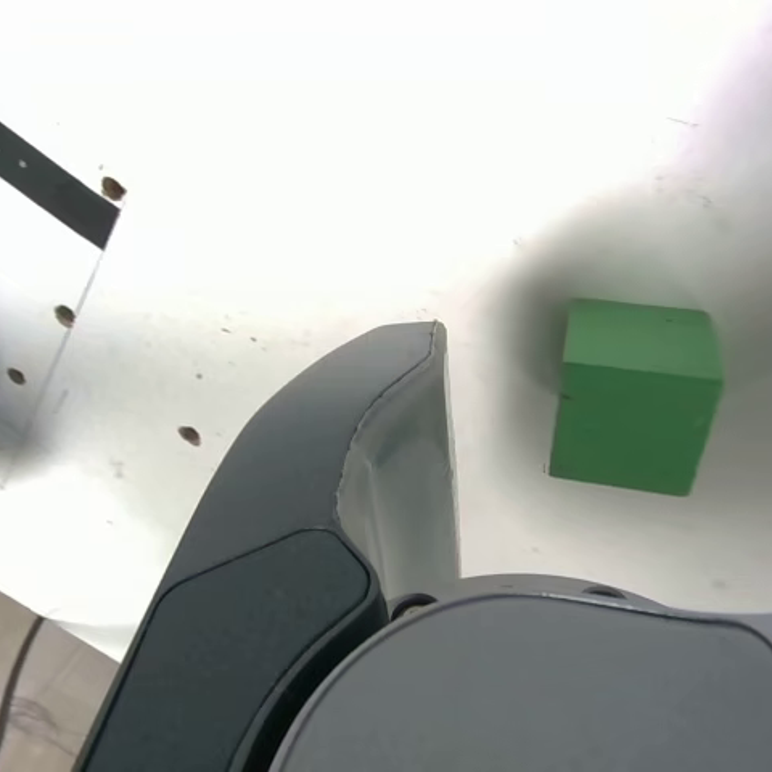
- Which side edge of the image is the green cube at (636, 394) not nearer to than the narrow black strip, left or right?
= left
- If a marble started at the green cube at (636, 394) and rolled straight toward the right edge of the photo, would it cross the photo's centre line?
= no
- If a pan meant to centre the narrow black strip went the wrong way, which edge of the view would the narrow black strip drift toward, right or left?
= left
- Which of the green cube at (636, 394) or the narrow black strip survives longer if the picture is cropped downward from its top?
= the green cube
